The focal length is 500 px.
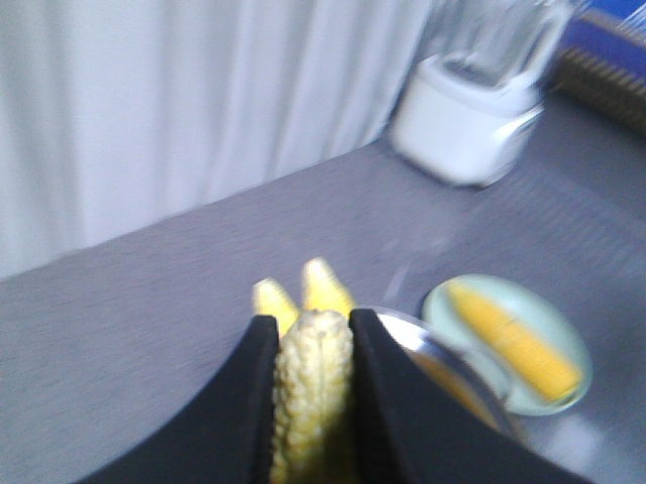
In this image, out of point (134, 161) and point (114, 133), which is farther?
point (134, 161)

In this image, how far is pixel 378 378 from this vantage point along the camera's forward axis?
84mm

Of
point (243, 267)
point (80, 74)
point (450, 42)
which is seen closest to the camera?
point (80, 74)

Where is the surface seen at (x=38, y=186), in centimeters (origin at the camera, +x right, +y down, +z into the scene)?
(-28.2, -3.6, 52.0)

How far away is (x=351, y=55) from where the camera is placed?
765 mm

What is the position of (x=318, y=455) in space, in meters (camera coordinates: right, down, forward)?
(0.001, 0.045, 0.097)

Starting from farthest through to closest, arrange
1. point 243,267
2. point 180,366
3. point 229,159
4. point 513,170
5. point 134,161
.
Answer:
point 513,170, point 229,159, point 243,267, point 134,161, point 180,366

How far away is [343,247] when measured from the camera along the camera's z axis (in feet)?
2.39

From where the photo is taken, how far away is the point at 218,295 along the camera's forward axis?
1.991ft

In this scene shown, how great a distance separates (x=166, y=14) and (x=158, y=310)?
0.32 meters

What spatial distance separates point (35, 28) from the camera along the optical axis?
16.83 inches

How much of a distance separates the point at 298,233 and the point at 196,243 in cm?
14.9

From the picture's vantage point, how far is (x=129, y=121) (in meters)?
0.53

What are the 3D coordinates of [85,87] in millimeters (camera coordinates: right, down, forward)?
(-216, -127, 478)

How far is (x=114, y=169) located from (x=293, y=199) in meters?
0.30

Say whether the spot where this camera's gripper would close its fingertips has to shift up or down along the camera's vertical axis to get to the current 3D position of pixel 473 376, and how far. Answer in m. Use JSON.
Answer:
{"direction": "down", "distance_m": 0.107}

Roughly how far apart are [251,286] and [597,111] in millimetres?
1129

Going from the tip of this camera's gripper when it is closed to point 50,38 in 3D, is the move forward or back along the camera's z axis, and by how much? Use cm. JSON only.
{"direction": "forward", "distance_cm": 32.0}

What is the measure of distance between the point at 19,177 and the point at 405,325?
1.299 feet

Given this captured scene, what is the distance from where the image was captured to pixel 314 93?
774mm

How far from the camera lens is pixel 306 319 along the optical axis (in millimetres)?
111

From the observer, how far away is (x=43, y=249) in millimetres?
568

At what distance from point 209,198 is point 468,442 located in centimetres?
67.4

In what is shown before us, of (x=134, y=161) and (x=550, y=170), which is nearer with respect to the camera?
(x=134, y=161)

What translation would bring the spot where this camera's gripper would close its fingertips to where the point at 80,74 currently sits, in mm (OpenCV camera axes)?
(-216, -167, 349)

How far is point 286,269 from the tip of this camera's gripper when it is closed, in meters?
0.55

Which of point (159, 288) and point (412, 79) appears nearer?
point (159, 288)
